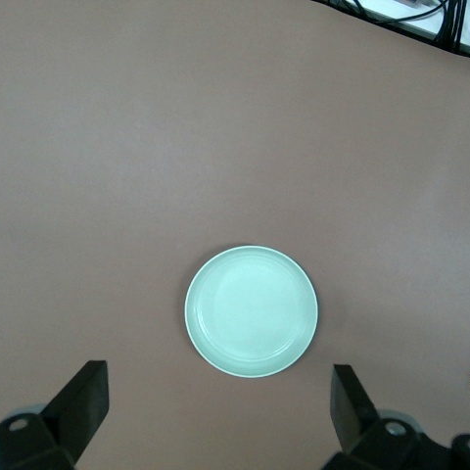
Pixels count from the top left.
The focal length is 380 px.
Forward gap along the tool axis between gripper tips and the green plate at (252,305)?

~16.6 inches

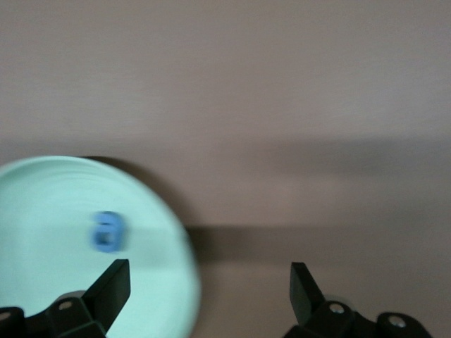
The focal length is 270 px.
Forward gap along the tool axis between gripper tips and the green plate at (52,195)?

~2.5 inches

